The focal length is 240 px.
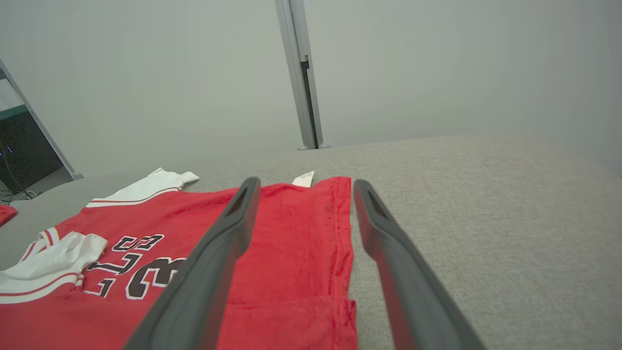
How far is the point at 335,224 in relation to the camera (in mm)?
243

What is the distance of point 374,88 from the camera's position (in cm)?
63.9

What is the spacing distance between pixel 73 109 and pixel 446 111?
1215 mm

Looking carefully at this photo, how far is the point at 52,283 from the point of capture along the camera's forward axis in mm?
229

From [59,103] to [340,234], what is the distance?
1.106 m

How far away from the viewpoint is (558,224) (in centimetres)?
21.3

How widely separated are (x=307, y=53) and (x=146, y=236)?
550 mm

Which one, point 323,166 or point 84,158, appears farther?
point 84,158

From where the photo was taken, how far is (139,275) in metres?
0.229

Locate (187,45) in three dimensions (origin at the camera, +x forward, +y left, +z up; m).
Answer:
(0.643, 0.336, 0.348)

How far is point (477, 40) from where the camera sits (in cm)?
54.7

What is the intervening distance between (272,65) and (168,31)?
296 millimetres

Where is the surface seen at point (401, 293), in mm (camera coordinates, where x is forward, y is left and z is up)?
(63, -24, -32)

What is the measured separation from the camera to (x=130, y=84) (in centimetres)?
72.3

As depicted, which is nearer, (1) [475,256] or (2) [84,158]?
(1) [475,256]

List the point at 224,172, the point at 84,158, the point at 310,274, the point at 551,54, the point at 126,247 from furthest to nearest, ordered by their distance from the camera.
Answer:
the point at 84,158 > the point at 551,54 > the point at 224,172 > the point at 126,247 > the point at 310,274

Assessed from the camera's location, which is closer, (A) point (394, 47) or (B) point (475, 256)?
(B) point (475, 256)

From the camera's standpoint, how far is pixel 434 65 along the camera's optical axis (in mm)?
589

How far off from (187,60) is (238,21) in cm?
18.9

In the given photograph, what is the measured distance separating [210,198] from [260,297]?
0.163m

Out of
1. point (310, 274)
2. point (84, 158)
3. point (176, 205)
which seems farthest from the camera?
point (84, 158)

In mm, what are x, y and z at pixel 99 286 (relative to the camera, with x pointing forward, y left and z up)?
(227, 209, -114)

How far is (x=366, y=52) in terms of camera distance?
0.597 m
